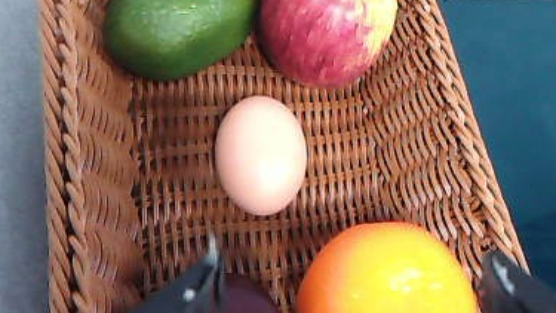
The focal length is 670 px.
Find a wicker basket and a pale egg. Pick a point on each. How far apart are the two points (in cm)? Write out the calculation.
Wicker basket: at (137, 202), depth ≈ 32.5 cm
Pale egg: at (258, 143), depth ≈ 31.6 cm
Offset in the image plane ≈ 6.6 cm
Depth offset = 32.5 − 31.6 = 0.9 cm
Straight-line distance = √(offset in the image plane² + depth offset²) = √(6.6² + 0.9²) = 6.7 cm
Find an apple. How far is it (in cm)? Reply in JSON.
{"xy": [328, 2], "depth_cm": 32.7}
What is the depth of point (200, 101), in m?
0.359
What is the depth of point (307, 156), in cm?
36.5
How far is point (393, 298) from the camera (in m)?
0.277
